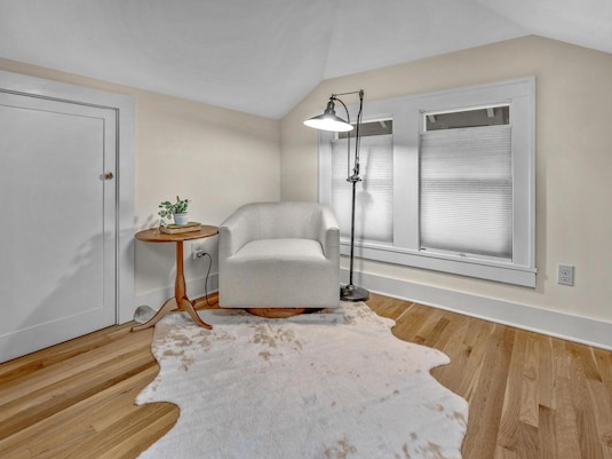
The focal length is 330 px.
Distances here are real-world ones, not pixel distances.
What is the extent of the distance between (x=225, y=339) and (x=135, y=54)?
6.35ft

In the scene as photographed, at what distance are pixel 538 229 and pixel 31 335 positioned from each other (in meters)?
3.35

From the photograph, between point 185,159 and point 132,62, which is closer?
point 132,62

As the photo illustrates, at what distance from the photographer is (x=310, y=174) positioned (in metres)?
3.49

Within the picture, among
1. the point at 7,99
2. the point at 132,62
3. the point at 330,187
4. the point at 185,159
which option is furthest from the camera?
the point at 330,187

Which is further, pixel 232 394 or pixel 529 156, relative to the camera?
pixel 529 156

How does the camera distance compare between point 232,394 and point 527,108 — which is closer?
point 232,394

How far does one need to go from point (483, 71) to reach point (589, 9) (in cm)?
86

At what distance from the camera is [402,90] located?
2831 mm

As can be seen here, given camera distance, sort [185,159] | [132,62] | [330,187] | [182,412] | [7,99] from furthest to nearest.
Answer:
[330,187] > [185,159] > [132,62] > [7,99] > [182,412]

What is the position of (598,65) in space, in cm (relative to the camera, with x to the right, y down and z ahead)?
(180, -100, 200)

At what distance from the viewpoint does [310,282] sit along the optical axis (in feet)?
7.86

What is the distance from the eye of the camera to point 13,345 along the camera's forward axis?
1989 millimetres

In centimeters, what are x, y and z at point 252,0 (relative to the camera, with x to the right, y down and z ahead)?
(-33, -143, 209)

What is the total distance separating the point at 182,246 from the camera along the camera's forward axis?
93.6 inches

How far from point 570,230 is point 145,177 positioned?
3.01 metres

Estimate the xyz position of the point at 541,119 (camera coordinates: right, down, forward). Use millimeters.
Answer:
(1589, -739, 2203)

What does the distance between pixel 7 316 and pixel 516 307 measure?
3.27 meters

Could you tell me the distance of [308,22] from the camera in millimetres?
2486

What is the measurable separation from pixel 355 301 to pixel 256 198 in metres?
1.48

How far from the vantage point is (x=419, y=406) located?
1460 mm

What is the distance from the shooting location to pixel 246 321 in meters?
2.42

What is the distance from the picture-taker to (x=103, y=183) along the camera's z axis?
2.33m
